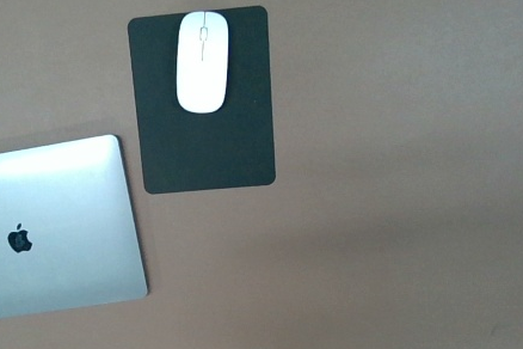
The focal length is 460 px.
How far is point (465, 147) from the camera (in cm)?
56.5
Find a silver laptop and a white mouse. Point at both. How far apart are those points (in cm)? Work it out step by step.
Silver laptop: pixel (24, 232), depth ≈ 59.3 cm
White mouse: pixel (202, 38), depth ≈ 51.9 cm
Gap in the image plane ≈ 31.5 cm
Depth gap = 59.3 - 51.9 = 7.4 cm
Straight-line distance = √(gap in the image plane² + depth gap²) = √(31.5² + 7.4²) = 32.4 cm
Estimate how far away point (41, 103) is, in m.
0.567
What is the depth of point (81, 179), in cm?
57.7
